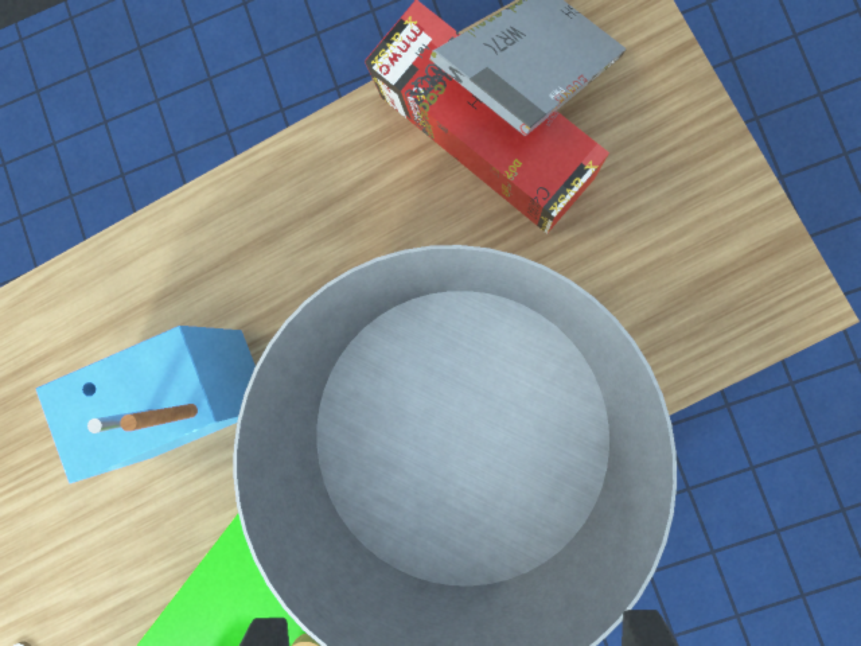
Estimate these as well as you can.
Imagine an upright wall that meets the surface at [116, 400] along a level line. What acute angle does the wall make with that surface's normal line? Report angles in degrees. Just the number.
0
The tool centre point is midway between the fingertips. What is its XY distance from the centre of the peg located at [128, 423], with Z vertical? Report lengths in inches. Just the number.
4.8
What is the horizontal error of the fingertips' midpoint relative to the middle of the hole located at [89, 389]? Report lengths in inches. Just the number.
6.6
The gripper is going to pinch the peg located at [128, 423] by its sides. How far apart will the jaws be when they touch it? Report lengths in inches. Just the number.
0.2
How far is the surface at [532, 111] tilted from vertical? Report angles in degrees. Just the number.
53
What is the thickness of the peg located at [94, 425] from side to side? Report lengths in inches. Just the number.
0.2
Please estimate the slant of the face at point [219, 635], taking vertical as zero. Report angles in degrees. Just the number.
90
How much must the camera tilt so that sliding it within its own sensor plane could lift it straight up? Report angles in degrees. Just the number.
83
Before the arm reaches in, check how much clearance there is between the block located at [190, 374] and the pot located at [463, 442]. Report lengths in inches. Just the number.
0.7
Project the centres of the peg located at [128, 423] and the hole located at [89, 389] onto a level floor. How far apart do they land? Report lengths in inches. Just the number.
1.8
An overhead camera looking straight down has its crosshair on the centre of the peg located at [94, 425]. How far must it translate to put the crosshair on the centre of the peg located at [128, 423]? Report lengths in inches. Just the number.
0.7
